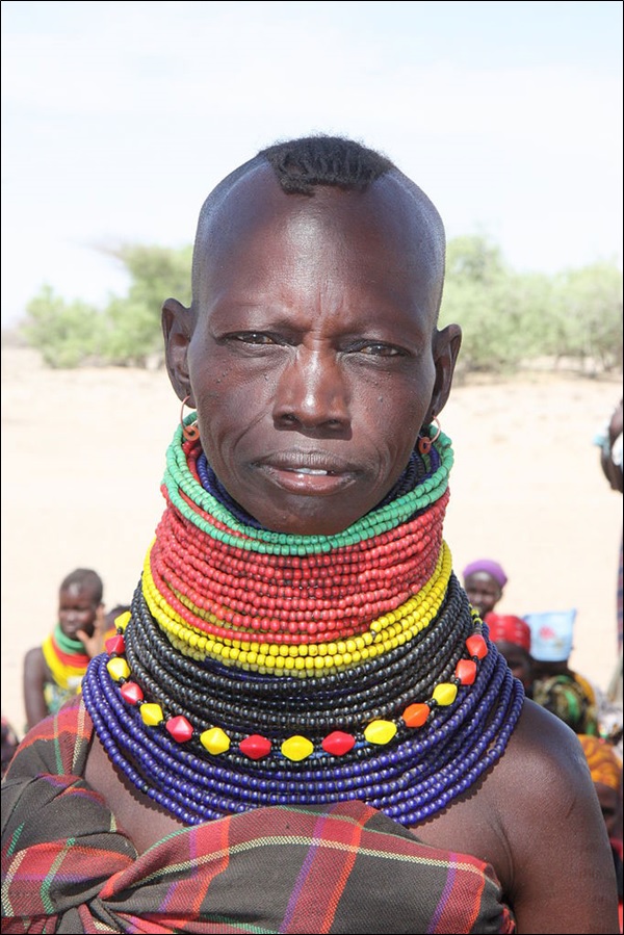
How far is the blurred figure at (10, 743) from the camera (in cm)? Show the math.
Edges: (3, 717), (3, 776)
Actual size ≈ 28.1 cm
Size in pixels = 776 − 717 = 59 px
Focal length ≈ 1030 px
Distance from the camera = focal length × actual size / size in pixels = 1030 × 28.1 / 59 = 490.6 cm
